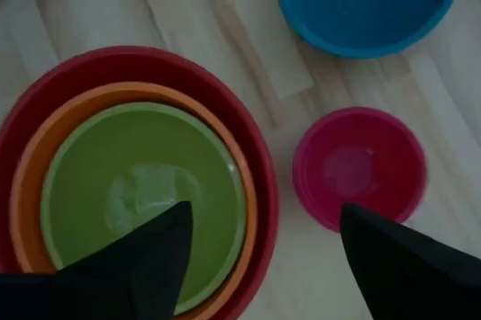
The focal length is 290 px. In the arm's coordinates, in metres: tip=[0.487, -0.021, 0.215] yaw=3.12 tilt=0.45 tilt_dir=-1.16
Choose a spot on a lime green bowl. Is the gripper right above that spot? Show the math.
Lime green bowl: at (141, 192)
Spot straight below the gripper: (286, 188)
Offset right in the picture ≈ -0.151 m
Offset up in the picture ≈ -0.004 m
Picture right, in the arm's axes = (cos(yaw), sin(yaw)) = (cos(3.12), sin(3.12)) = (-1.000, 0.022)
Picture up, in the arm's axes = (-sin(yaw), cos(yaw)) = (-0.022, -1.000)
Move = offset right · picture right + offset up · picture up = -0.151 · (-1.000, 0.022) + (-0.004) · (-0.022, -1.000) = (0.151, 0.001) m
Goal = tip + move = (0.487, -0.021) + (0.151, 0.001) = (0.638, -0.020) m
Length of the move = √(0.151² + 0.001²) = 0.151 m
Lined up (within 0.02 m)? 0.151 ≥ 0.02, so no
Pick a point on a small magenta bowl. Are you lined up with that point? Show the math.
Small magenta bowl: at (361, 166)
Spot straight below the gripper: (286, 188)
Offset right in the picture ≈ 0.079 m
Offset up in the picture ≈ 0.024 m
Picture right, in the arm's axes = (cos(yaw), sin(yaw)) = (cos(3.12), sin(3.12)) = (-1.000, 0.022)
Picture up, in the arm's axes = (-sin(yaw), cos(yaw)) = (-0.022, -1.000)
Move = offset right · picture right + offset up · picture up = 0.079 · (-1.000, 0.022) + 0.024 · (-0.022, -1.000) = (-0.080, -0.022) m
Goal = tip + move = (0.487, -0.021) + (-0.080, -0.022) = (0.407, -0.043) m
Length of the move = √((-0.080)² + (-0.022)²) = 0.083 m
Lined up (within 0.02 m)? 0.083 ≥ 0.02, so no
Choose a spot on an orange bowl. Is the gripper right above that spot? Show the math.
Orange bowl: at (31, 175)
Spot straight below the gripper: (286, 188)
Offset right in the picture ≈ -0.230 m
Offset up in the picture ≈ 0.013 m
Picture right, in the arm's axes = (cos(yaw), sin(yaw)) = (cos(3.12), sin(3.12)) = (-1.000, 0.022)
Picture up, in the arm's axes = (-sin(yaw), cos(yaw)) = (-0.022, -1.000)
Move = offset right · picture right + offset up · picture up = -0.230 · (-1.000, 0.022) + 0.013 · (-0.022, -1.000) = (0.230, -0.018) m
Goal = tip + move = (0.487, -0.021) + (0.230, -0.018) = (0.717, -0.039) m
Length of the move = √(0.230² + (-0.018)²) = 0.231 m
Lined up (within 0.02 m)? 0.231 ≥ 0.02, so no
